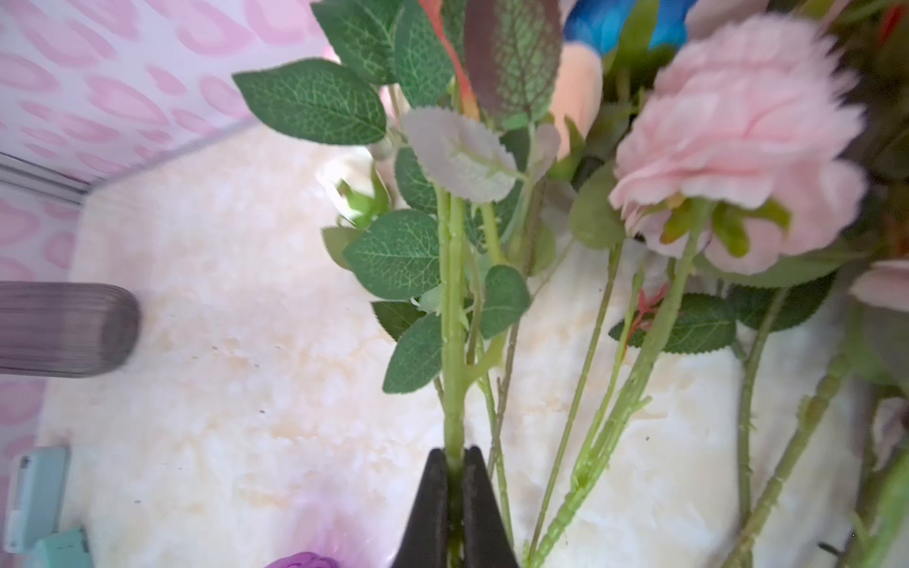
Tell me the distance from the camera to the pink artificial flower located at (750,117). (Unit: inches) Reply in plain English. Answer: The distance between the lens and the pink artificial flower located at (750,117) is 3.9 inches.
